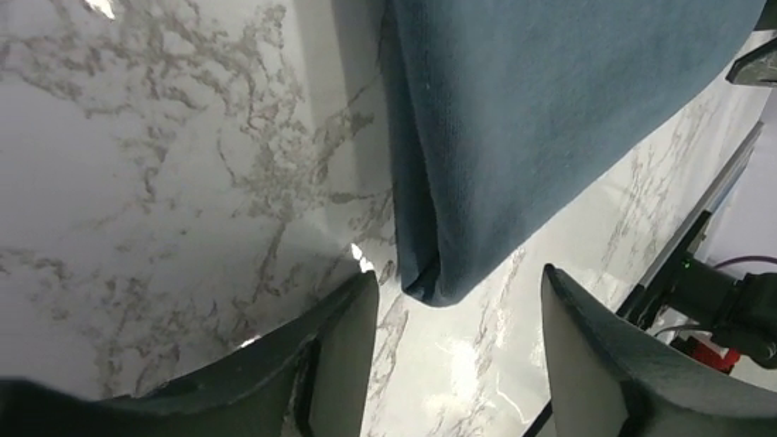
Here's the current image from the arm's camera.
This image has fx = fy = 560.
Measured at the fingertips, my distance to the cloth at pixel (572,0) is 77mm.
